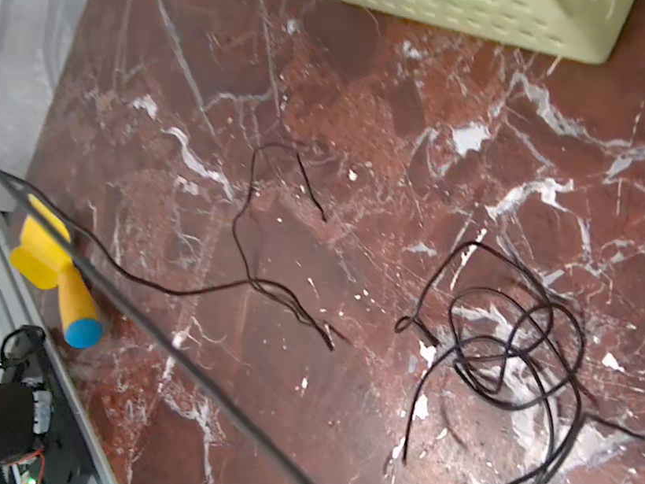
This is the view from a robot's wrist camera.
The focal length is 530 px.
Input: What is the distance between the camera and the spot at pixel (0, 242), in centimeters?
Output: ~73.3 cm.
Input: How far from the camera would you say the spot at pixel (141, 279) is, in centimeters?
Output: ~47.0 cm.
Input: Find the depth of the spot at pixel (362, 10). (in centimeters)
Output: ~32.3 cm.
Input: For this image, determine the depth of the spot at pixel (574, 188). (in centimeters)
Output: ~20.8 cm.
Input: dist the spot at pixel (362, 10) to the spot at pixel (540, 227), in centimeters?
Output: ~17.6 cm.
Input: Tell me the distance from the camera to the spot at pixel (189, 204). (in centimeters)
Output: ~43.5 cm.
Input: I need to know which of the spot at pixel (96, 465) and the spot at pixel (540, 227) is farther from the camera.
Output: The spot at pixel (96, 465).
